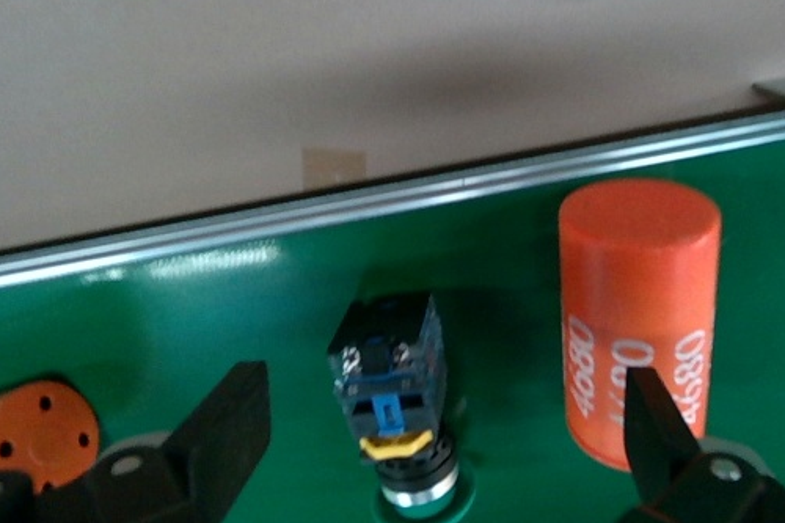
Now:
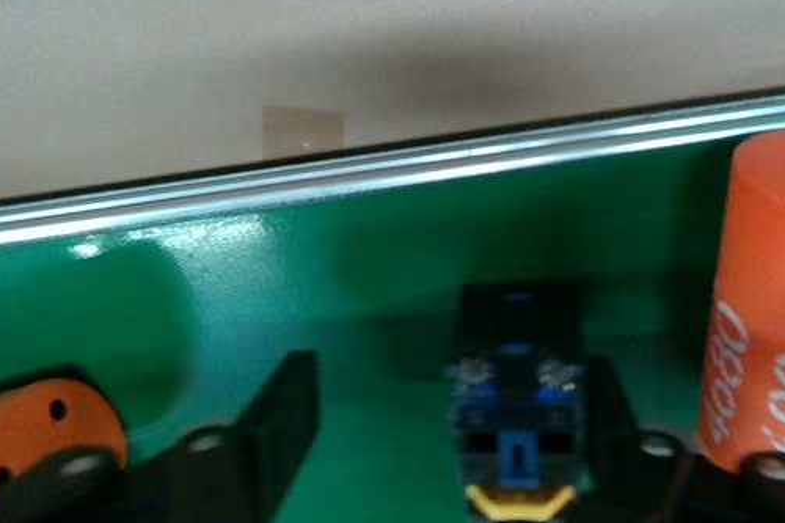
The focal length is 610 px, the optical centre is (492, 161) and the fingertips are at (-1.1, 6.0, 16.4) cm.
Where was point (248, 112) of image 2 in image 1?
[289, 153]
